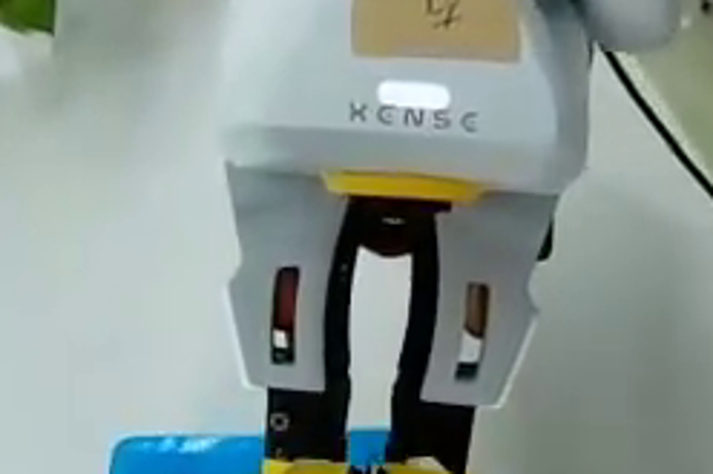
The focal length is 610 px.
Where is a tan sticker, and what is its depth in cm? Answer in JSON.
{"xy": [444, 15], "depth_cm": 8.8}
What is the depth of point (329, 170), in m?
0.097
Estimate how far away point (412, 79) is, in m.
0.088
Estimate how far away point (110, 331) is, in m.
0.326
